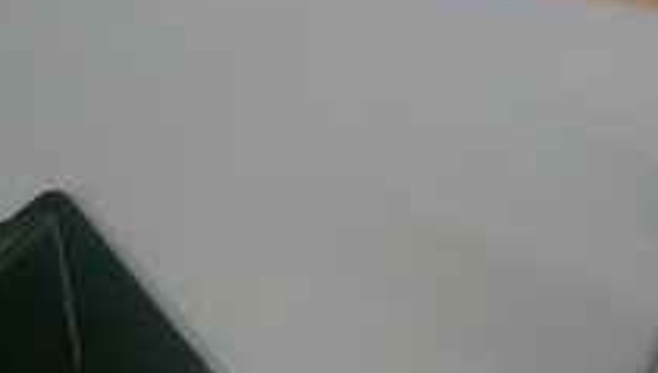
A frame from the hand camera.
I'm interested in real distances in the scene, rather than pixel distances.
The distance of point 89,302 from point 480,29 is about 22.5cm.
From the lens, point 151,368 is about 26.0cm away.
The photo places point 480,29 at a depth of 34.3cm.
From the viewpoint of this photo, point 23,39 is 47.6cm away.
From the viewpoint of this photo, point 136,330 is 27.4cm away.
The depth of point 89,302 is 29.2cm.
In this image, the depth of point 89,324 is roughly 28.4cm.
